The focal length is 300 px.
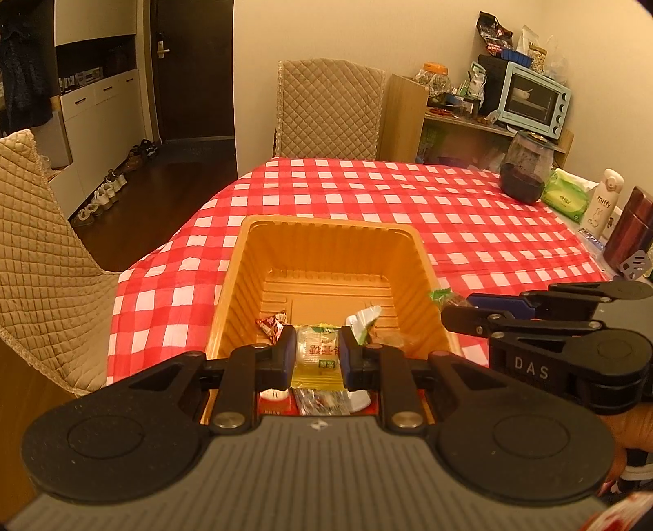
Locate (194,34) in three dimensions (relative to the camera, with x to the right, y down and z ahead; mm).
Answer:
(-1170, -2117, 2126)

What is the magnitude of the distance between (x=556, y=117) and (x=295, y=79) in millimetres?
1273

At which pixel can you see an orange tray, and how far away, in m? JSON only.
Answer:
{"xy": [326, 228], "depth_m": 0.362}

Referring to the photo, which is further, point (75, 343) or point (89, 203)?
point (89, 203)

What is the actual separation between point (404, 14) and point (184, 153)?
2290mm

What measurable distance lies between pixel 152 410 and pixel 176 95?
3269mm

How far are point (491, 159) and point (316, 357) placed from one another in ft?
5.137

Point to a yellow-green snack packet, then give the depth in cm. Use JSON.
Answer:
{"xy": [317, 359], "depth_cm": 13.1}

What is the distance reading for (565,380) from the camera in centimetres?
8.5

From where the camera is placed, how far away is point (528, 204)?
611mm

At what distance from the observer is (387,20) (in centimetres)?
105.0

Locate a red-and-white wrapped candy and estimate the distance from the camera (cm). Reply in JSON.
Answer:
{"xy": [272, 324], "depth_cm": 30.7}

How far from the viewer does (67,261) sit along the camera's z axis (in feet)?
2.067

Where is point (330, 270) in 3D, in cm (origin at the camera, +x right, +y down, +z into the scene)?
(1.6, 1.6, 38.7)

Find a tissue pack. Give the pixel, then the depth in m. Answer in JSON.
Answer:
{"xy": [565, 197], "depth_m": 0.597}

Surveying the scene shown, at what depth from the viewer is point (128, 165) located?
220.1 cm

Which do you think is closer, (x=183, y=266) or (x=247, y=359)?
(x=247, y=359)

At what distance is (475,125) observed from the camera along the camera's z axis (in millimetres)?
1031

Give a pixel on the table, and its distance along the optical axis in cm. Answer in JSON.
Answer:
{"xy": [408, 191], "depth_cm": 57.8}

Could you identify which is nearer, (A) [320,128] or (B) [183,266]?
(B) [183,266]

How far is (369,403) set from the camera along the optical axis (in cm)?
24.0

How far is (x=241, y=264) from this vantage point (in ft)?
0.990

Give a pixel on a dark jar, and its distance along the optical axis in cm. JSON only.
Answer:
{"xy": [526, 171], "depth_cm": 56.6}
